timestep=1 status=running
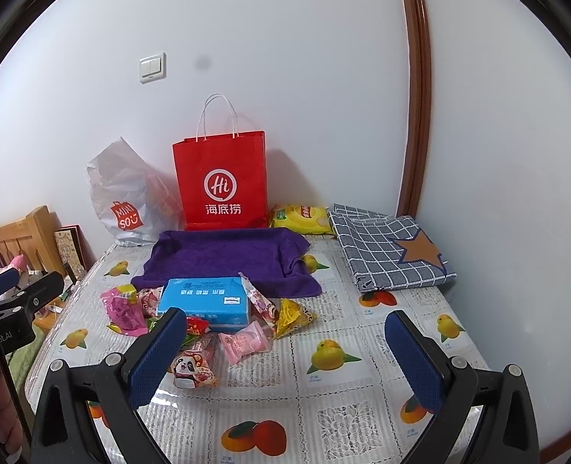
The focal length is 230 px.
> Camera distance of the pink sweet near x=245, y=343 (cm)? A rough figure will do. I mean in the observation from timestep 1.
32
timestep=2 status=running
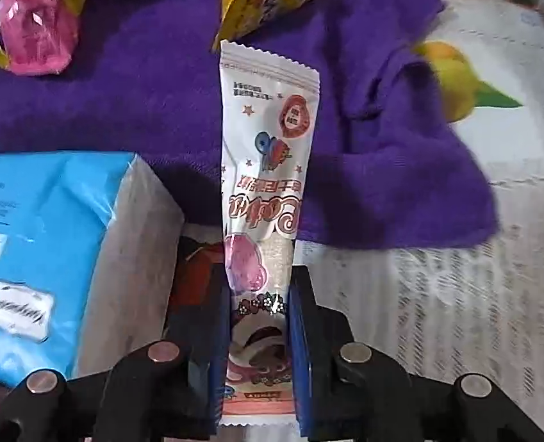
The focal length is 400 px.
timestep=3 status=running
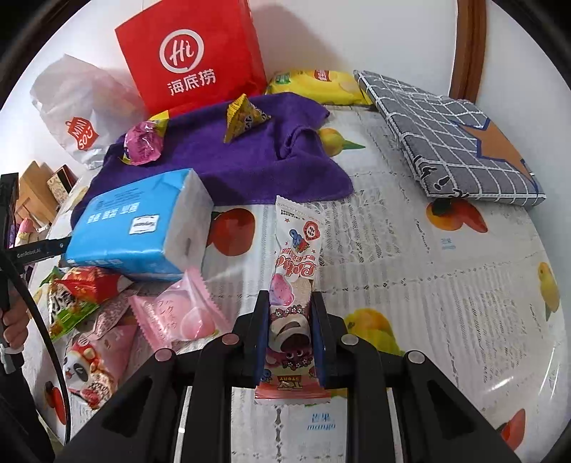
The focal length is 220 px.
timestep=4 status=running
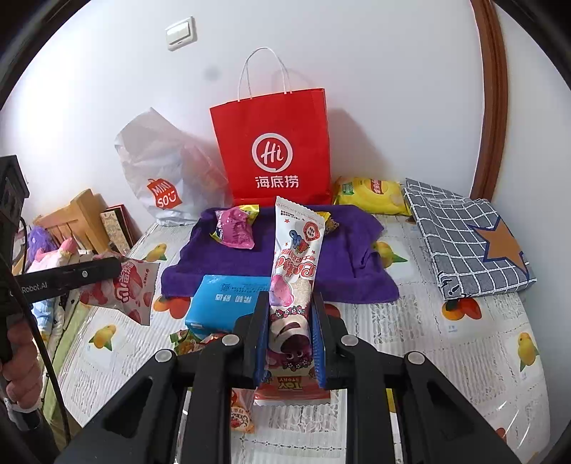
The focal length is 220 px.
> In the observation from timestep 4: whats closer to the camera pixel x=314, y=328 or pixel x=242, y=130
pixel x=314, y=328
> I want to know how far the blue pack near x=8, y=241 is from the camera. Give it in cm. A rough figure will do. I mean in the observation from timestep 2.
11
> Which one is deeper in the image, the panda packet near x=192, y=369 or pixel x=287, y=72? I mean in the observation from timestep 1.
pixel x=287, y=72
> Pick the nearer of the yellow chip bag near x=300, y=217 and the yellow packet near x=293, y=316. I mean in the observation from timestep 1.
yellow packet
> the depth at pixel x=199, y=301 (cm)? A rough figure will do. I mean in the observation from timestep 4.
27
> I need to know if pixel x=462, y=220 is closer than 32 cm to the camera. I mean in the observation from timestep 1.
No.
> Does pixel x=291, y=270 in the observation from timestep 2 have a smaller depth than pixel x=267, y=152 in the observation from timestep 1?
Yes.
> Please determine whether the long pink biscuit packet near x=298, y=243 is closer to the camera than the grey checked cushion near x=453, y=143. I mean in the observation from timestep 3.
Yes.
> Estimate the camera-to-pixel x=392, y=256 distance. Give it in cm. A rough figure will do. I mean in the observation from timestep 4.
36
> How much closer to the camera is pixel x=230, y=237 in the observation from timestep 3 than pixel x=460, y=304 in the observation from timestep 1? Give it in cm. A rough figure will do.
26
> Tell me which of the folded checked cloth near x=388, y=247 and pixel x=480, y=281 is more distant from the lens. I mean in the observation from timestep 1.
folded checked cloth near x=388, y=247
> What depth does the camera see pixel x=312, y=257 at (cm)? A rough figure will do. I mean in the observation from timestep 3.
12
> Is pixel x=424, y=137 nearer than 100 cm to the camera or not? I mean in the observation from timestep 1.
Yes.
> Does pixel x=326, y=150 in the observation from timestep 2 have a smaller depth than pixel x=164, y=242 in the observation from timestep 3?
No.
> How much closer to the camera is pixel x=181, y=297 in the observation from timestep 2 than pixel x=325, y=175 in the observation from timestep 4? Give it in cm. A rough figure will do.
26
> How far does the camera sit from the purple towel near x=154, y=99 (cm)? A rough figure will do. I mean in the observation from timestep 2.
21
